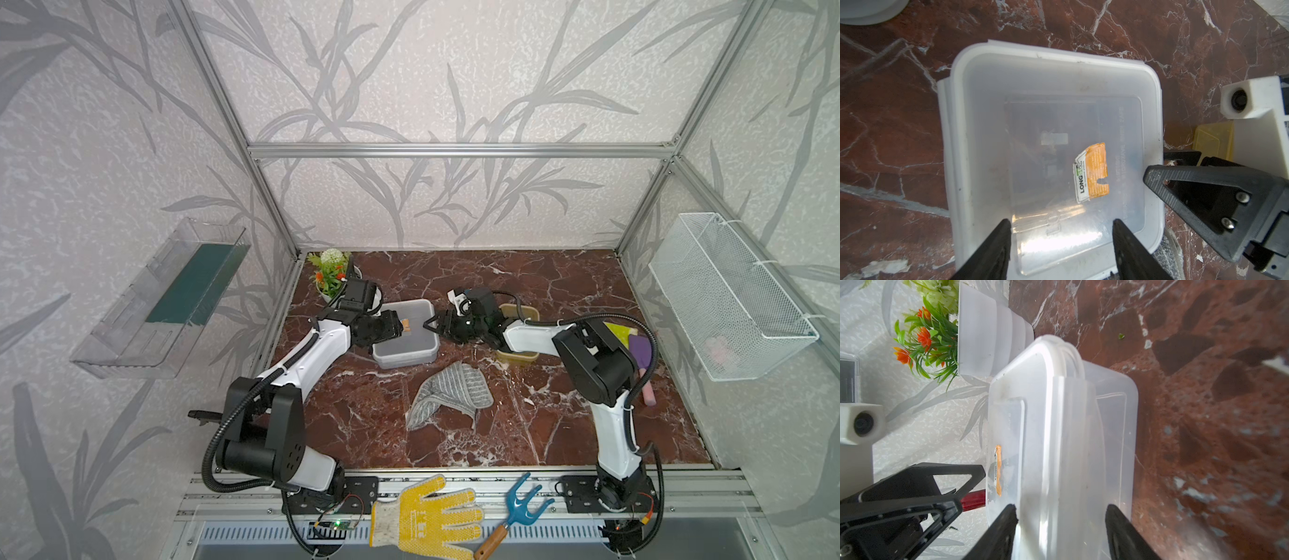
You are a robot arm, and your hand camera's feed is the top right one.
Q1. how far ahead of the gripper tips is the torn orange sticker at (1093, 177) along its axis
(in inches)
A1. Roughly 2.0 inches.

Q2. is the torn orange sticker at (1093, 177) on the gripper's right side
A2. Yes

